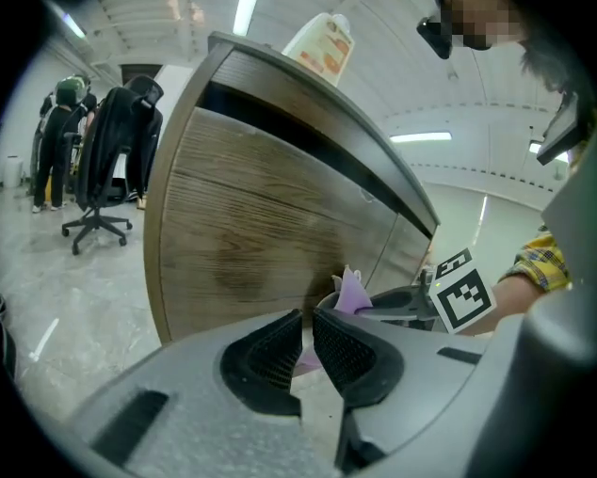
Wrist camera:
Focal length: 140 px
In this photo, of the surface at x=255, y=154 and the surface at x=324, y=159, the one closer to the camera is the surface at x=255, y=154.
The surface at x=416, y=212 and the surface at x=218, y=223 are 433mm apart.
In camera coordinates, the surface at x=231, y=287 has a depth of 159mm.
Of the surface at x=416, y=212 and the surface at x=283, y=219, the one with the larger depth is the surface at x=416, y=212.
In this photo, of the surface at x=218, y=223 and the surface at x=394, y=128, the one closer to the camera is the surface at x=218, y=223.
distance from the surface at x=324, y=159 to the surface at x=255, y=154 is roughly 82mm
